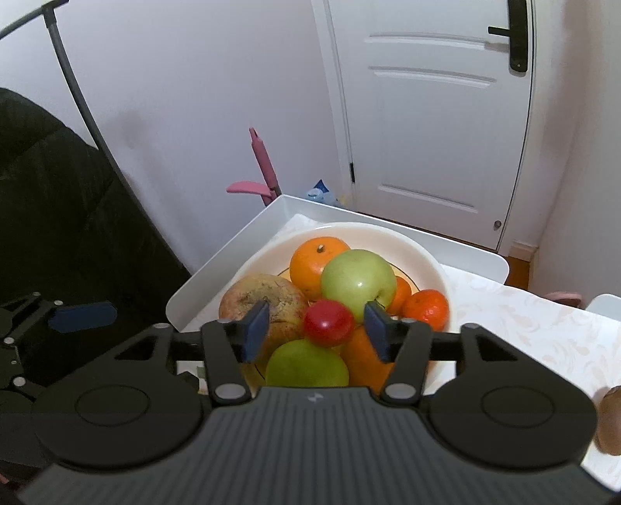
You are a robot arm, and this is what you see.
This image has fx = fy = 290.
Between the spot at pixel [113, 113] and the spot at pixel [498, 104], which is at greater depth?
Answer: The spot at pixel [498, 104]
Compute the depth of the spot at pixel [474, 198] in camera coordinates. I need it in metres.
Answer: 1.100 m
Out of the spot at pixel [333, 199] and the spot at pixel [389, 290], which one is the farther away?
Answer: The spot at pixel [333, 199]
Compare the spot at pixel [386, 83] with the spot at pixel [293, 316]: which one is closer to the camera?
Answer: The spot at pixel [293, 316]
